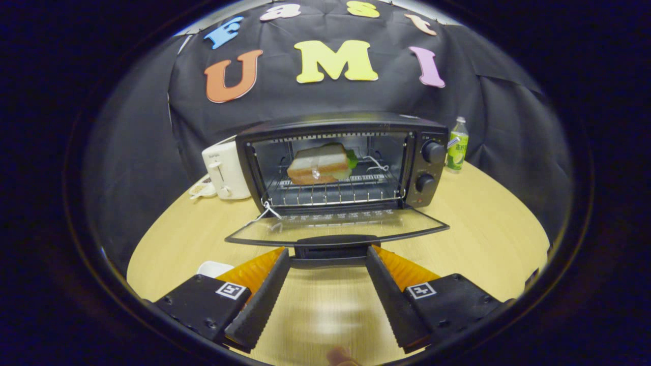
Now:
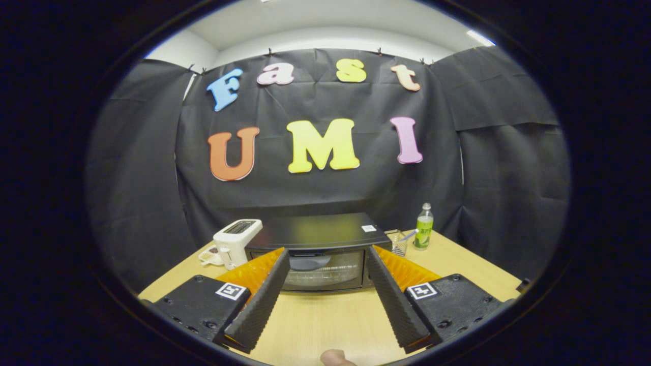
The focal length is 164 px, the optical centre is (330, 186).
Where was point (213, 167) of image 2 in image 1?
[210, 93]
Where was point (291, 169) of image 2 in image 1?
[299, 79]
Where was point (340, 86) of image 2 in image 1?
[352, 18]
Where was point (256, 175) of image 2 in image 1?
[259, 89]
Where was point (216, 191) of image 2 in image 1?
[213, 116]
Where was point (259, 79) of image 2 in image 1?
[262, 17]
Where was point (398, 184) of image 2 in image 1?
[420, 104]
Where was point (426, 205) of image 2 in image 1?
[460, 118]
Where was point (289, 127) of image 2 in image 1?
[296, 45]
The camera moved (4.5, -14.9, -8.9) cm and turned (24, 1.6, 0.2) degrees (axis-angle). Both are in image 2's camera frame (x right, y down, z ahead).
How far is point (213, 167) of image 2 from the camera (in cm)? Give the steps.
In image 1: (210, 93)
Lens distortion: too large to triangulate
Depth ≈ 73.4 cm
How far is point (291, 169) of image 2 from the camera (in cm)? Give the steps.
In image 1: (299, 79)
Lens distortion: too large to triangulate
Depth ≈ 78.9 cm
